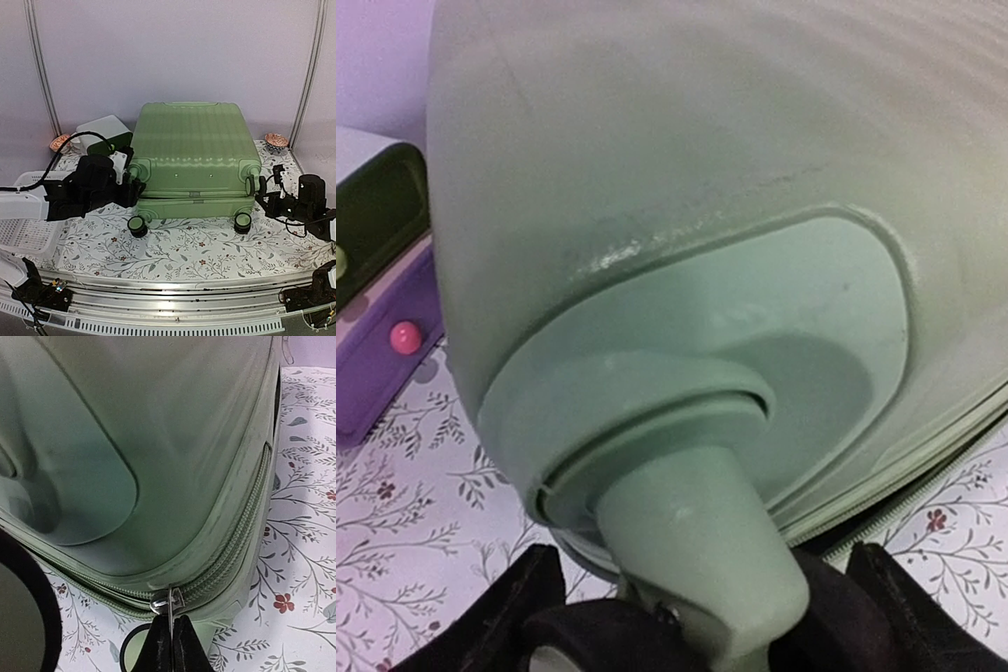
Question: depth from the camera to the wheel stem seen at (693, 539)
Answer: 5.9 centimeters.

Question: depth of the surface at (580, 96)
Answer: 9.9 centimeters.

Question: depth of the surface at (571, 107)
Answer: 9.6 centimeters.

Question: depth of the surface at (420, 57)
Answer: 37.2 centimeters.

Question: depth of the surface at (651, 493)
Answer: 6.3 centimeters.

